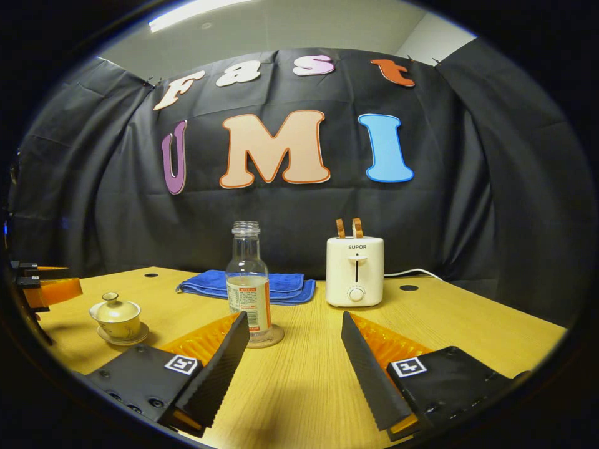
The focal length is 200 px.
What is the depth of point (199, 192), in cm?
67.0
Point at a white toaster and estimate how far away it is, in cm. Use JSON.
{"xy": [355, 254], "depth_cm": 38.0}
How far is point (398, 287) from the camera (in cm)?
50.1
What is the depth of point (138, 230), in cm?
71.3
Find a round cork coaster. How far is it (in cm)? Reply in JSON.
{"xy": [277, 332], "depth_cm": 28.4}
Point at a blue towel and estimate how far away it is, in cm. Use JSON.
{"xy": [291, 290], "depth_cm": 46.6}
